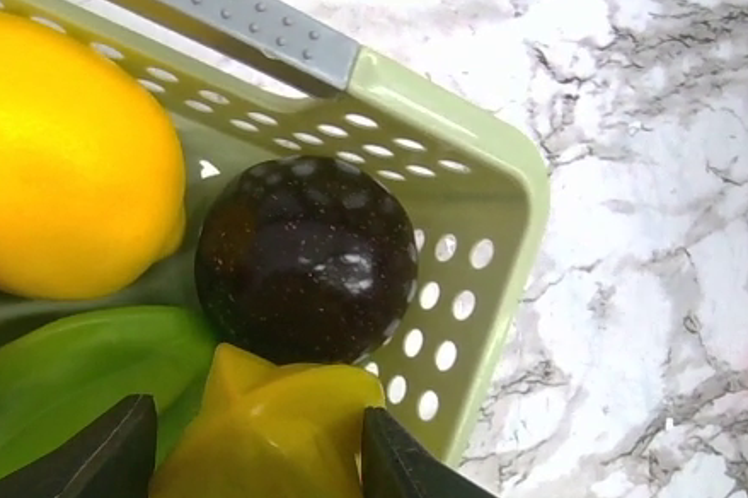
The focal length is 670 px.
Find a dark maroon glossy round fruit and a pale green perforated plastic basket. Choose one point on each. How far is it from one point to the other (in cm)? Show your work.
Dark maroon glossy round fruit: pixel (305, 258), depth ≈ 17.2 cm
Pale green perforated plastic basket: pixel (172, 16), depth ≈ 13.3 cm
Gap across the image ≈ 5.2 cm
Depth gap = 17.2 - 13.3 = 3.9 cm
Total distance = √(gap across the image² + depth gap²) = √(5.2² + 3.9²) = 6.5 cm
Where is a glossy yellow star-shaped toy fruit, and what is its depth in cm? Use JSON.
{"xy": [264, 468], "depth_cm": 13.3}
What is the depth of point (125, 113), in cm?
15.3
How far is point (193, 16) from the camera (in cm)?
13.0
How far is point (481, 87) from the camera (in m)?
0.251
